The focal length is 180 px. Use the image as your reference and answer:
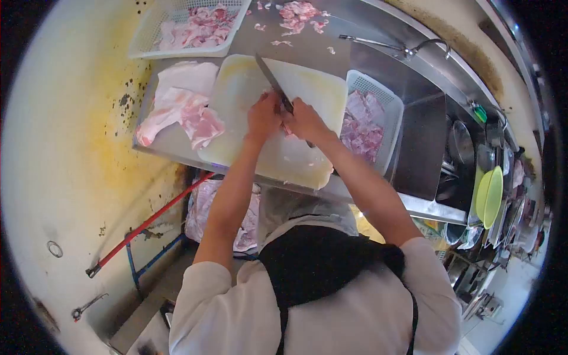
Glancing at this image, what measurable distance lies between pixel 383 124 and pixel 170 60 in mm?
991

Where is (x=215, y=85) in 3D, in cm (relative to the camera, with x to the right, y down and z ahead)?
(-18.7, -25.9, 48.1)

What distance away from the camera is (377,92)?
29.57 inches

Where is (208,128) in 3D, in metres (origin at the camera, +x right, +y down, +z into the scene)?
(-0.197, -0.125, 0.484)

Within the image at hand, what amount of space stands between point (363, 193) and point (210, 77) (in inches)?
20.95

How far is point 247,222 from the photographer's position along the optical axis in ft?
3.940

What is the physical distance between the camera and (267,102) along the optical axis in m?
0.425

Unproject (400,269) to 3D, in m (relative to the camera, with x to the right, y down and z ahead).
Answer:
(0.177, 0.141, 0.191)

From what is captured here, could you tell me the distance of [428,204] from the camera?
21.32 inches

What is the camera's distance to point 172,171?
1.013 m

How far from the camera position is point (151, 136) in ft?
1.662

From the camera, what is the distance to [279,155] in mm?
494

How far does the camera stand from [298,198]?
23.07 inches

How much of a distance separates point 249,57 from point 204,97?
0.609 ft

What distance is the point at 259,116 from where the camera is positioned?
1.366ft
